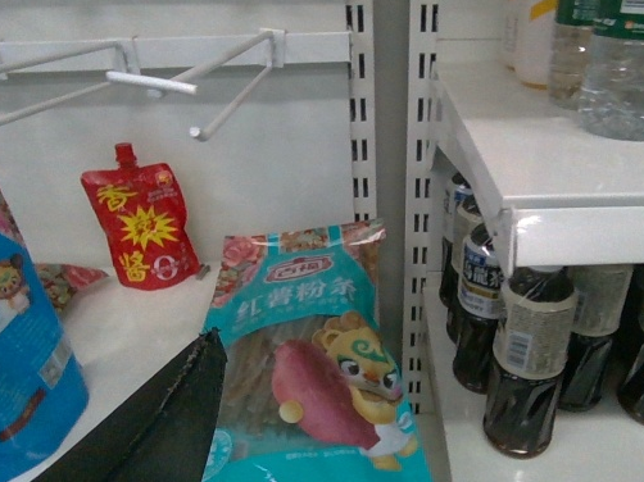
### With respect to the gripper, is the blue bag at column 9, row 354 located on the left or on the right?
Left

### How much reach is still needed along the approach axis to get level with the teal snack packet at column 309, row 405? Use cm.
20.0 cm

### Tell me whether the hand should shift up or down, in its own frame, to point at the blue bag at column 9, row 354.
Down

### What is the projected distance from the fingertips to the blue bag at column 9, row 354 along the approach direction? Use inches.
8.4 in

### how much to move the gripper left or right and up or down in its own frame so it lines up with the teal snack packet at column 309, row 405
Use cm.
Left by 6.5 cm and down by 24.4 cm

